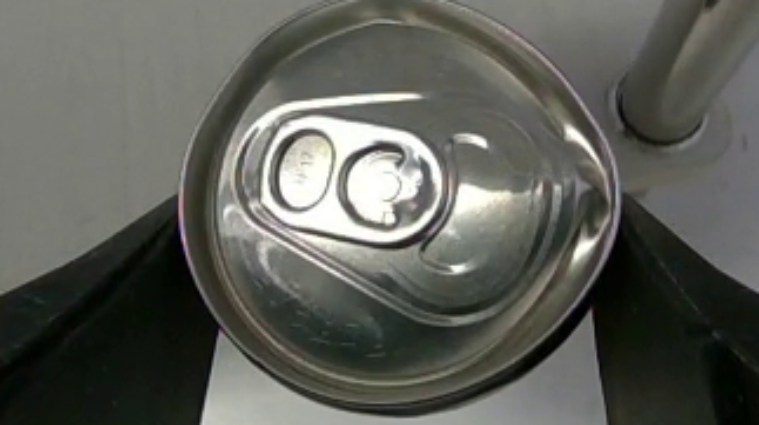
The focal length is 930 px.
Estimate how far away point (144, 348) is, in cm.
10.9
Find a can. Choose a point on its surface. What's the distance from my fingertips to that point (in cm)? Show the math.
Where the fingertips would meet: pixel (406, 211), depth ~ 14.9 cm
Can: pixel (402, 181), depth ~ 12.2 cm
Ahead = object depth - fingertip depth = 12.2 - 14.9 = -2.7 cm
Right of the fingertips ~ 0.0 cm
Down from the fingertips ~ -0.7 cm
Distance = sqrt(ahead**2 + right**2 + down**2) = sqrt((-2.7)**2 + 0.0**2 + (-0.7)**2) = 2.8 cm
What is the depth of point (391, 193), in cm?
12.2
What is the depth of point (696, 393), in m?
0.083
